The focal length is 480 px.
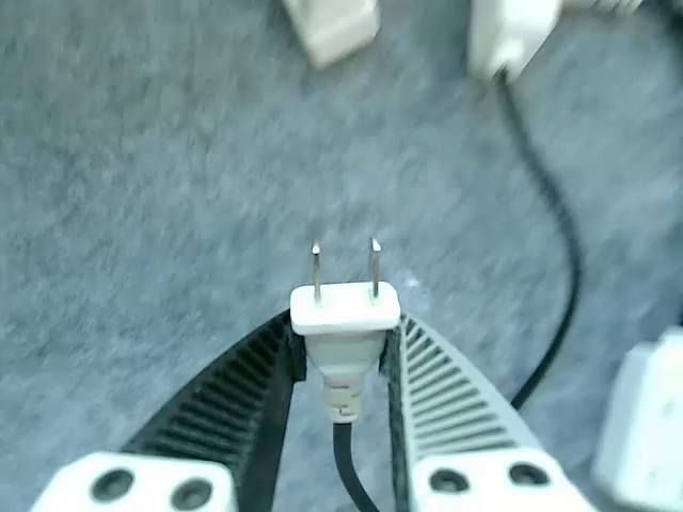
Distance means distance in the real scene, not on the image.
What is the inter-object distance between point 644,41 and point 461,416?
178 millimetres

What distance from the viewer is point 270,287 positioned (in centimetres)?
20.0

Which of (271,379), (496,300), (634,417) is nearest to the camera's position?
(271,379)

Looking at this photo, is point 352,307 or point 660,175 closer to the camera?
point 352,307

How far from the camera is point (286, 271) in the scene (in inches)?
7.86

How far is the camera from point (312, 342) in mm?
115

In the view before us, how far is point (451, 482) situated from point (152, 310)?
0.534 ft

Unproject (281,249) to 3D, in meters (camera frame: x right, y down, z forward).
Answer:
(-0.025, -0.003, 0.201)

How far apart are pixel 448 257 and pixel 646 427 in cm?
8.7

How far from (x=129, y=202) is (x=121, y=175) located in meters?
0.013

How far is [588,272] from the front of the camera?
0.604 ft

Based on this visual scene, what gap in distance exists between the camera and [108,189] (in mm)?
213

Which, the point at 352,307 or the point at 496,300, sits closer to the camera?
the point at 352,307

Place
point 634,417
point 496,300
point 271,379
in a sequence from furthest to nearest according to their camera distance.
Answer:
1. point 496,300
2. point 634,417
3. point 271,379

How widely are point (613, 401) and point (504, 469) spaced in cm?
13.0

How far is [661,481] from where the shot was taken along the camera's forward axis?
157 millimetres

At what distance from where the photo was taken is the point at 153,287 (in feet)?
0.677

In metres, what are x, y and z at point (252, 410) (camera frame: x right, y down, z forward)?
(-0.017, 0.029, 0.092)

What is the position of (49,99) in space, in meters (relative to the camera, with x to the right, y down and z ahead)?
(-0.133, -0.072, 0.221)

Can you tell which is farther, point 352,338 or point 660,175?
point 660,175

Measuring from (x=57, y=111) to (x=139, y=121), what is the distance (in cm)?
4.1

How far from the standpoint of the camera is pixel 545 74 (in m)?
0.192

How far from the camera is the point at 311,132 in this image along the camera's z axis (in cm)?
20.3
